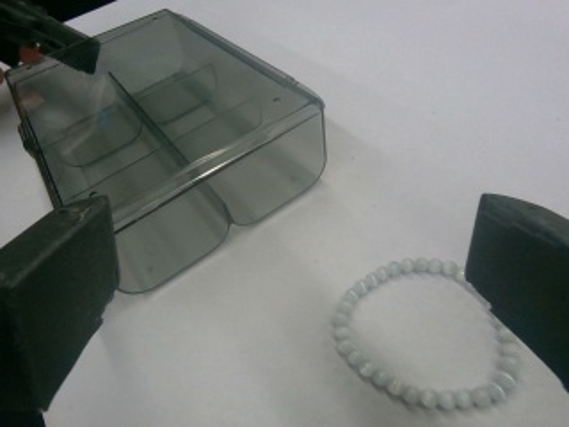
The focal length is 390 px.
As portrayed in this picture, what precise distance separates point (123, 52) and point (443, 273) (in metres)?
0.245

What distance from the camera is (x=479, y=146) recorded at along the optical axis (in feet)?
0.694

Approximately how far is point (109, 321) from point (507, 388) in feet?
0.522

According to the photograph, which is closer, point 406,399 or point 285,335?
point 406,399

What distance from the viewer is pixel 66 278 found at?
0.230 ft

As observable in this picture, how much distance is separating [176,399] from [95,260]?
0.089m

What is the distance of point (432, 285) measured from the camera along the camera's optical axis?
6.41 inches

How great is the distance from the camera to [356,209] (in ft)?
0.639

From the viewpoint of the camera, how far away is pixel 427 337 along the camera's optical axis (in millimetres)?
150

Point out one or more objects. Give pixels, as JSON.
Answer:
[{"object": "bracelet", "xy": [425, 330]}]

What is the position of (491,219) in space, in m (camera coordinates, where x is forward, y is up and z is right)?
(0.084, -0.001, 0.044)

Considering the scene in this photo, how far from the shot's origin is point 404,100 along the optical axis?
247 mm

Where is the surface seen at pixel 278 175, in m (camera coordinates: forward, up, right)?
(0.190, 0.019, -0.003)

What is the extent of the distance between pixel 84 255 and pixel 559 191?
0.661ft

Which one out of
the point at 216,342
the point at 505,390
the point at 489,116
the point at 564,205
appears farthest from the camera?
the point at 489,116

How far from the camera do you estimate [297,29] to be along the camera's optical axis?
1.092 ft

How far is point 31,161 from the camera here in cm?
26.3

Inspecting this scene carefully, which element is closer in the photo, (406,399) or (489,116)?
(406,399)
